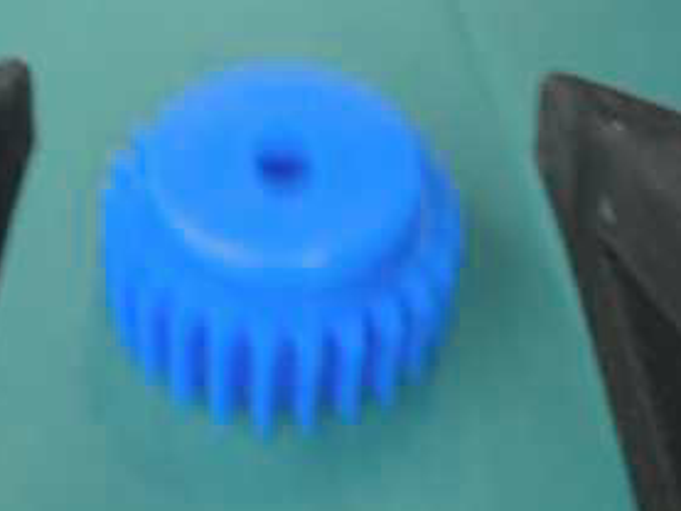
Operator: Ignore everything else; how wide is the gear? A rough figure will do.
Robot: It measures about 79 mm.
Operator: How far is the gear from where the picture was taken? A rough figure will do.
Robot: About 326 mm from the camera.
